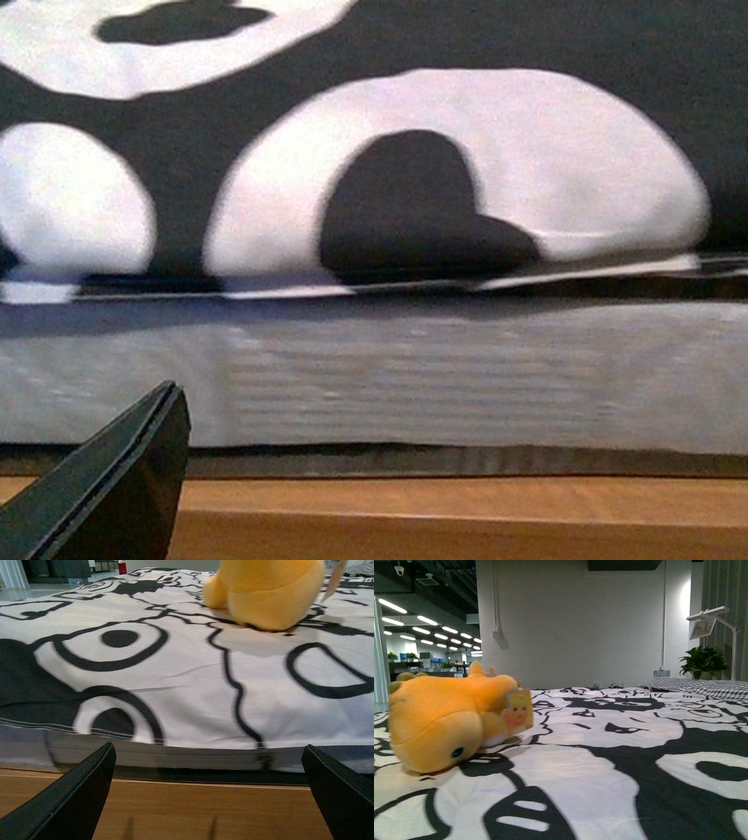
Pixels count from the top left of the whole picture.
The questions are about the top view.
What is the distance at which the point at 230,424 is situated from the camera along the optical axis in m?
0.22

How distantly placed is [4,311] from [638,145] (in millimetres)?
167

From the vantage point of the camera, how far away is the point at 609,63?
20.2cm

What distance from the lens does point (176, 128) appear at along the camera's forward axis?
0.662 feet

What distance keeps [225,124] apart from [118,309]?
0.06 meters

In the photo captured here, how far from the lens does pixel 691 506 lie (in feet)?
0.68

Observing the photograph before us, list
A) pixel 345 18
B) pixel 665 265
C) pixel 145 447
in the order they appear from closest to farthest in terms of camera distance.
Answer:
pixel 145 447, pixel 665 265, pixel 345 18

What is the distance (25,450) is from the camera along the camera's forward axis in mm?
236

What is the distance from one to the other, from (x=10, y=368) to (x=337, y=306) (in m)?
0.09

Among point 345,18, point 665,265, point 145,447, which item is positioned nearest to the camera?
point 145,447

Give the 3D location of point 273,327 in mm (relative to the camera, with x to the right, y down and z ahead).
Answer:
(-25, 12, 200)

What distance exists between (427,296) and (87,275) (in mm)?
84

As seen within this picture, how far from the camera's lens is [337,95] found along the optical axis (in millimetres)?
203

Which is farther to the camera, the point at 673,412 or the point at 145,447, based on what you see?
the point at 673,412

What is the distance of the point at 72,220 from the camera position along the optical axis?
191 mm

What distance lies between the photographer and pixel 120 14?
24.2 cm

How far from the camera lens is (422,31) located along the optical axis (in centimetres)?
22.2

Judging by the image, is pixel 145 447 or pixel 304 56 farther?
pixel 304 56

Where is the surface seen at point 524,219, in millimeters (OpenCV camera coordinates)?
(35, -14, 178)

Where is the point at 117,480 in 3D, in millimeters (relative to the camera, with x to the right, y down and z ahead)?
(-27, 21, 84)

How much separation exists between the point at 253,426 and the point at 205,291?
0.152 feet

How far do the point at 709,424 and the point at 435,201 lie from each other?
0.327 feet
